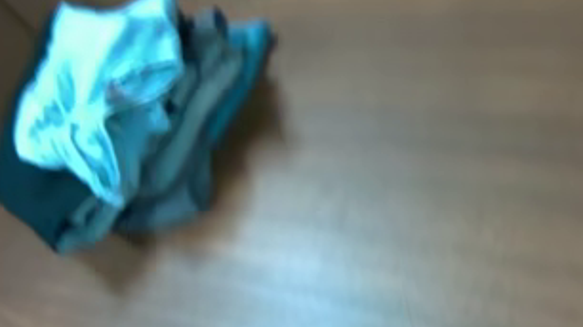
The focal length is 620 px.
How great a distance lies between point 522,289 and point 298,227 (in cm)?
22.6

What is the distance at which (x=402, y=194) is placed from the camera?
1.824 ft

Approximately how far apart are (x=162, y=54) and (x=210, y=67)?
0.255 feet

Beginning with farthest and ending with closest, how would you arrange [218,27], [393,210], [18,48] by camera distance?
[18,48] → [218,27] → [393,210]

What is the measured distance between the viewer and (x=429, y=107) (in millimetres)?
600

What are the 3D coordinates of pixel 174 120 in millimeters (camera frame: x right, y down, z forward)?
(-117, -44, 671)

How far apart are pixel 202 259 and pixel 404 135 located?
0.23 meters

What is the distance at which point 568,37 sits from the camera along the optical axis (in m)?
0.56

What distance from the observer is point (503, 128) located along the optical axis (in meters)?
0.54

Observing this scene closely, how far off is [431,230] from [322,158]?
0.15 meters

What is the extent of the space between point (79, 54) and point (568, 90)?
1.631ft

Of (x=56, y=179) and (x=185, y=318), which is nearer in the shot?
(x=185, y=318)

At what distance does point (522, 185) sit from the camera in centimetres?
49.9

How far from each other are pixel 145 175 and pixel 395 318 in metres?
0.30

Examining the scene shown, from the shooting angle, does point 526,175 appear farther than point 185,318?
No

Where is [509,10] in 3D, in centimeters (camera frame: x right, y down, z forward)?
(22.8, -16.1, 62.3)

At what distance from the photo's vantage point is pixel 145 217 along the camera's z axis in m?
0.68

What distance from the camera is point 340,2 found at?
0.77 m

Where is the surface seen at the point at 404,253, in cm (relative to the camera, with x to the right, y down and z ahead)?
(9.8, 7.7, 51.9)

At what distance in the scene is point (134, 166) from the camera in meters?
0.63

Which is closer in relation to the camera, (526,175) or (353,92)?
(526,175)

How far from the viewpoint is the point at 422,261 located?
0.51 meters

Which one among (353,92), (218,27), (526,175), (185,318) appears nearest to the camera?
(526,175)
